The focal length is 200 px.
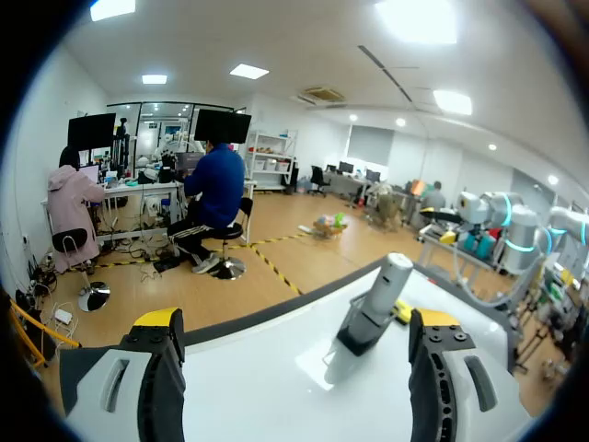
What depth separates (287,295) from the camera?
61.65 inches

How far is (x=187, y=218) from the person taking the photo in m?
1.40

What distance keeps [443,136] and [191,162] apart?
5128 mm

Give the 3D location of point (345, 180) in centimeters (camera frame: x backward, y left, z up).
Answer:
(-565.0, -139.4, 142.1)

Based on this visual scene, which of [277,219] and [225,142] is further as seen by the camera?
[277,219]

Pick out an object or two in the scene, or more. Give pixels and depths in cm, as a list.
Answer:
- probe (377, 296): 27.4 cm

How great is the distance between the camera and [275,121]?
444.1cm

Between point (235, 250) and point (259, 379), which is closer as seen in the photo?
point (259, 379)

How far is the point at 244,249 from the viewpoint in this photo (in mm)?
2119

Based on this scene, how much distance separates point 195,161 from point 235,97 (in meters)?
4.15

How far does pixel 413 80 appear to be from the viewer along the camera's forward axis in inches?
71.66

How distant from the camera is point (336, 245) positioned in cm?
265.1

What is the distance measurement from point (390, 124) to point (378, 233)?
3.03 metres

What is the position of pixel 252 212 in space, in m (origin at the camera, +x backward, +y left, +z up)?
(-3.323, 0.811, 0.275)

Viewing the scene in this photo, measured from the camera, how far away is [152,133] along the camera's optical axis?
12.019 feet

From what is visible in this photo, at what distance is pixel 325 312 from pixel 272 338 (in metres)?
0.14

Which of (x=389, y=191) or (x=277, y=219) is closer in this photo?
(x=277, y=219)

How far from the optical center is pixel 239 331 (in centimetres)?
31.8
